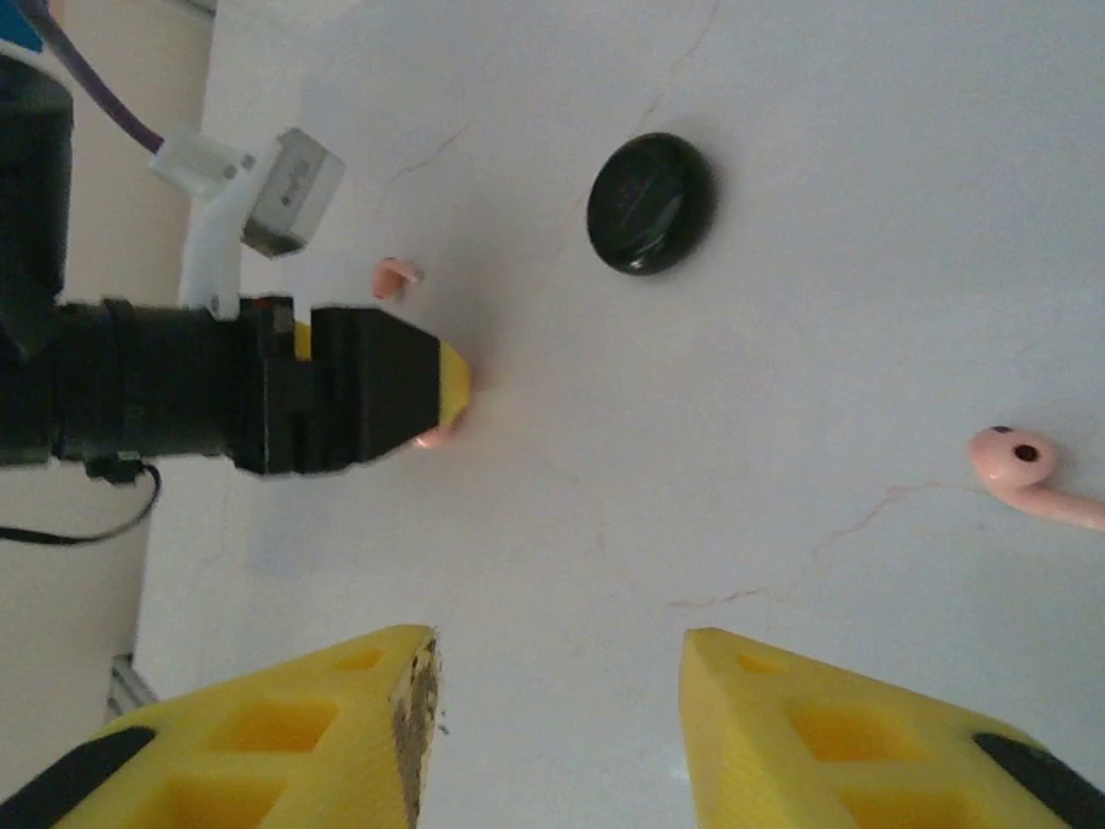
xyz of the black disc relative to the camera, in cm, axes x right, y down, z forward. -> 3.4, -7.0, 23.1
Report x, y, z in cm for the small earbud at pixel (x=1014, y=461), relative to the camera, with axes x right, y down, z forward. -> 10.3, 1.0, 14.9
